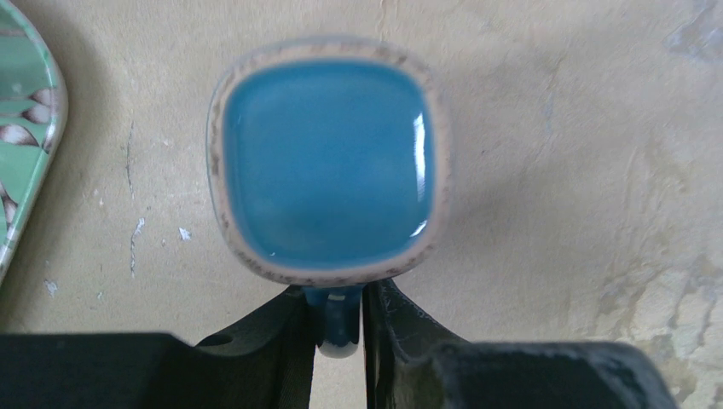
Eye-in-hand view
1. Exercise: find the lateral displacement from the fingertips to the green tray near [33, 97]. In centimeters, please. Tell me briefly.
Maybe 14.0 centimetres to the left.
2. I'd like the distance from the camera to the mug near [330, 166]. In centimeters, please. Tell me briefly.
Looks like 8.4 centimetres.
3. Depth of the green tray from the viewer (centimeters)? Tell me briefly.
Roughly 16.1 centimetres from the viewpoint.
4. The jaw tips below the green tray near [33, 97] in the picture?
Yes.
